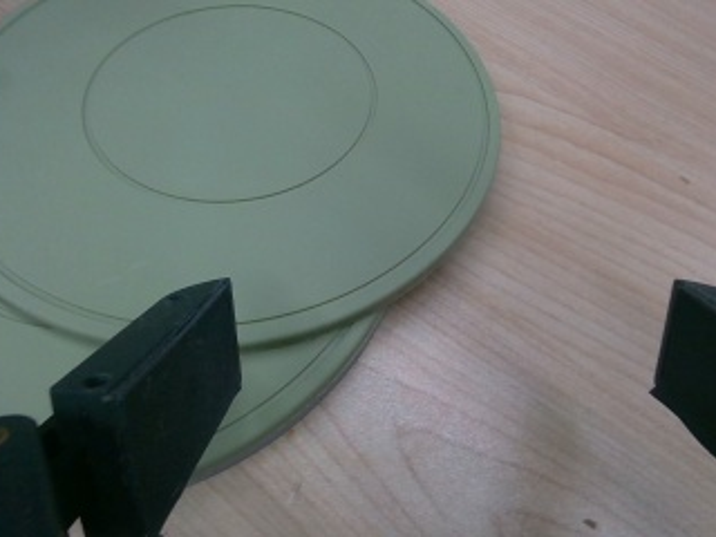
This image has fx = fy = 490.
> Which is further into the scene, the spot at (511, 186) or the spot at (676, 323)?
The spot at (511, 186)
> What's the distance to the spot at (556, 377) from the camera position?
0.123 metres
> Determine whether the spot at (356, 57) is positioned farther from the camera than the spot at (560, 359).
Yep
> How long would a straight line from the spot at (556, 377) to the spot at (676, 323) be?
0.048 metres
